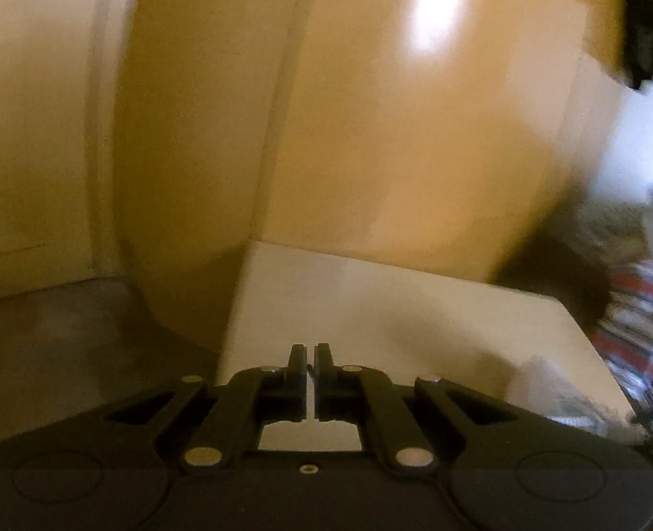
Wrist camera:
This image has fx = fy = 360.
Is the spot at (x=113, y=391) further away from the camera than the spot at (x=384, y=122)?
a: No
b: Yes
-> b
Is the spot at (x=164, y=183) further away from the camera than the spot at (x=398, y=433)?
a: No
b: Yes
-> b
Is the spot at (x=62, y=251) further away from the camera than the spot at (x=304, y=121)?
a: Yes
b: No
-> a
Estimate how far the spot at (x=384, y=122) lies from the spot at (x=113, y=391) in the physical scene.
a: 359 centimeters
b: 164 centimeters
c: 75 centimeters
d: 34 centimeters
-> c
Camera distance of the spot at (x=349, y=332)?
a: 142 centimeters
b: 43 centimeters
c: 78 centimeters
-> b
Quick check: how far is the spot at (x=62, y=251) from the spot at (x=349, y=332)?
a: 217 centimeters
b: 41 centimeters
c: 125 centimeters
d: 72 centimeters
-> d
